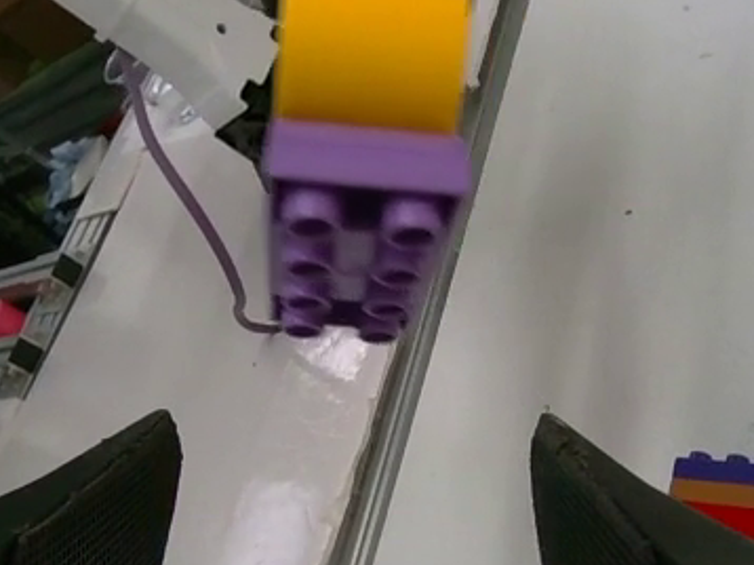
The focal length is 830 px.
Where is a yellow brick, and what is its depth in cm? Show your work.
Location: (371, 39)
Edge pixels: (281, 28), (463, 45)
Size in pixels = √((463 - 281)² + (45 - 28)²) = 183 px
True size ≈ 3.1 cm
Depth = focal length × true size / size in pixels = 830 × 3.1 / 183 = 14.1 cm
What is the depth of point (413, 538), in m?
0.464
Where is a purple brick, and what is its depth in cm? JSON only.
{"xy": [367, 201], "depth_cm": 13.3}
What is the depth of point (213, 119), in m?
0.523
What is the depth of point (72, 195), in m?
2.827
